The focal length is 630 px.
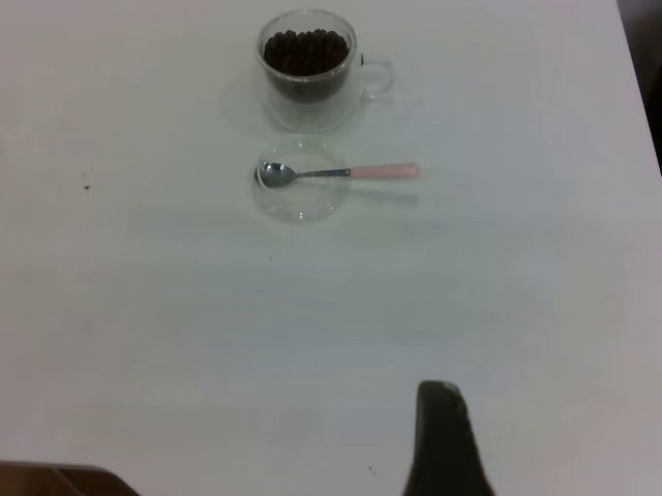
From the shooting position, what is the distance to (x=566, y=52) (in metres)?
0.64

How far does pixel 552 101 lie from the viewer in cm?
60.5

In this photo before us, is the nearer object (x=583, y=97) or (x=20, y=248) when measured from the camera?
(x=20, y=248)

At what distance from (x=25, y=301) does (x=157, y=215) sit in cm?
12.6

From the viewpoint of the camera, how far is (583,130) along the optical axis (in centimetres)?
58.7

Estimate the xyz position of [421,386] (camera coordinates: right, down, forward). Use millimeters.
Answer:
(72, 100, 472)

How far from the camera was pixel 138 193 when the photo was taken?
0.56 meters

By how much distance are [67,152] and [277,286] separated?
0.24 m

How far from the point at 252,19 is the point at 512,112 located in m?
0.29

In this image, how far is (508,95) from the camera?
610 mm

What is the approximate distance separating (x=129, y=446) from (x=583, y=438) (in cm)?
32.6

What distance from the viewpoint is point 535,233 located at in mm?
537

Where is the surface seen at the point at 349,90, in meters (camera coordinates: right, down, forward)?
(0.022, -0.154, 0.594)

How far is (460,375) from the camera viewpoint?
18.82 inches

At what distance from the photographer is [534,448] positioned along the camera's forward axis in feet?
1.48

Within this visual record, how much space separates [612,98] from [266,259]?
1.201ft

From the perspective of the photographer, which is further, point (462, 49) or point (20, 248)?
point (462, 49)

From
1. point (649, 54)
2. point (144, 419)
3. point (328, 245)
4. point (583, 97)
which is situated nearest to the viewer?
point (144, 419)

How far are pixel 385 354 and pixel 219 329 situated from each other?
13.2 centimetres

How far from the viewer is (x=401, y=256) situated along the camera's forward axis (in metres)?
0.53

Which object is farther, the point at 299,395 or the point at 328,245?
the point at 328,245

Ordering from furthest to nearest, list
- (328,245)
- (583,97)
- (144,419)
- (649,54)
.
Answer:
1. (649,54)
2. (583,97)
3. (328,245)
4. (144,419)

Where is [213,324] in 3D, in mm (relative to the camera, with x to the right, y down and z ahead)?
(-89, 57, 501)
